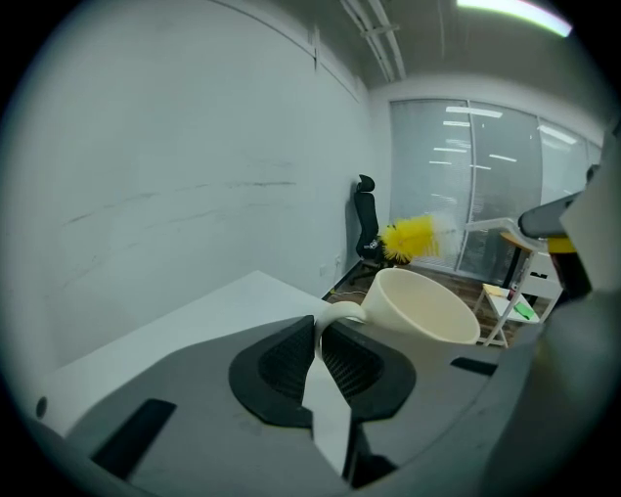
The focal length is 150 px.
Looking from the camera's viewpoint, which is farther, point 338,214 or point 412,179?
point 412,179

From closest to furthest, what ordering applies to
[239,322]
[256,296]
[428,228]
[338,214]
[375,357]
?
[375,357] < [428,228] < [239,322] < [256,296] < [338,214]

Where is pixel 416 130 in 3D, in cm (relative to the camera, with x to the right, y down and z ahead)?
(139.8, -157.6, 138.4)

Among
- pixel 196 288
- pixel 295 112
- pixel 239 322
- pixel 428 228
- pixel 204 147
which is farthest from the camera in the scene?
pixel 295 112

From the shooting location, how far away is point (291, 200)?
33.40 inches

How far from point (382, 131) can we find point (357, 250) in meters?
1.725

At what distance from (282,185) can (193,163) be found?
44.7 centimetres

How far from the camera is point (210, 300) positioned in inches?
13.76

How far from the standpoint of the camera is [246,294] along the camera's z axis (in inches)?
14.86

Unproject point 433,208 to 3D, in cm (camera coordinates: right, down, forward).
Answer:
(166.0, -53.4, 160.8)

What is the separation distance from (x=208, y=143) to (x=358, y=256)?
6.481 ft

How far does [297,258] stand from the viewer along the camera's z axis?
99.4 centimetres

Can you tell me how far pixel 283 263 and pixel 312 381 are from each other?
74.2cm

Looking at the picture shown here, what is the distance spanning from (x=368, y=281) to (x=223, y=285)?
1574 millimetres

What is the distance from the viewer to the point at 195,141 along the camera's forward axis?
391 mm

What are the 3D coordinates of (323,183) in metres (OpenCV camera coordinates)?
(0.094, -0.490, 1.053)

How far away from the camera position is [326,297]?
1443 mm

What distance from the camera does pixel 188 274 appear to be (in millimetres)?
480

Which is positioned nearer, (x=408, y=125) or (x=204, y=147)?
(x=204, y=147)

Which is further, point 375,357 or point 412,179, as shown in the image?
point 412,179

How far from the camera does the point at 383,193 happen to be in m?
1.871

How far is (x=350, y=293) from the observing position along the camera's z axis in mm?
1523
